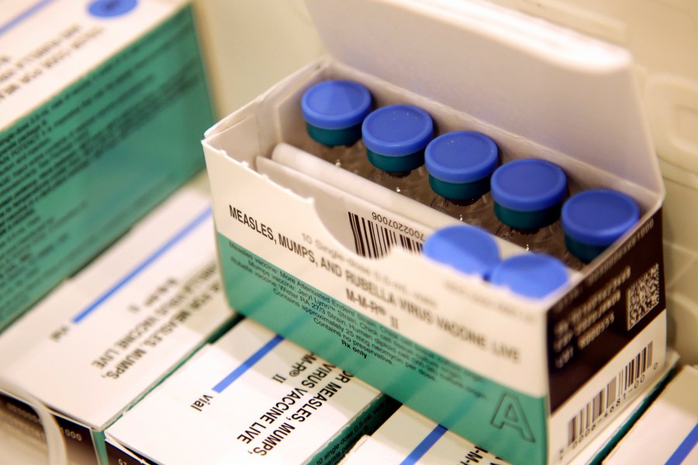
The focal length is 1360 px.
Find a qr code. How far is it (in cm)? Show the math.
Pixel: (643, 296)
Edge pixels: (628, 329), (658, 263)
Apparent span = sqrt((658 - 628)**2 + (329 - 263)**2) = 72 px
True span ~ 1.5 cm
Distance = focal length * true span / apparent span = 1360 * 1.5 / 72 = 28.3 cm
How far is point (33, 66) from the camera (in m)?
0.337
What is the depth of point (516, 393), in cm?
26.6
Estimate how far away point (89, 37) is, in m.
0.346
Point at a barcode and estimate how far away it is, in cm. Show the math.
Pixel: (609, 395)
Edge pixels: (567, 444), (651, 342)
Apparent span = sqrt((651 - 567)**2 + (444 - 342)**2) = 132 px
True span ~ 2.8 cm
Distance = focal length * true span / apparent span = 1360 * 2.8 / 132 = 28.8 cm
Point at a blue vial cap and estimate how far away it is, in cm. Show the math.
Pixel: (530, 274)
Edge pixels: (491, 274), (568, 275)
Apparent span = sqrt((568 - 491)**2 + (275 - 274)**2) = 77 px
True span ~ 1.5 cm
Distance = focal length * true span / apparent span = 1360 * 1.5 / 77 = 26.5 cm
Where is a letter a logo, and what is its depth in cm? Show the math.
Pixel: (512, 417)
Edge pixels: (499, 399), (533, 442)
Apparent span = sqrt((533 - 499)**2 + (442 - 399)**2) = 55 px
True span ~ 1.1 cm
Distance = focal length * true span / apparent span = 1360 * 1.1 / 55 = 27.2 cm
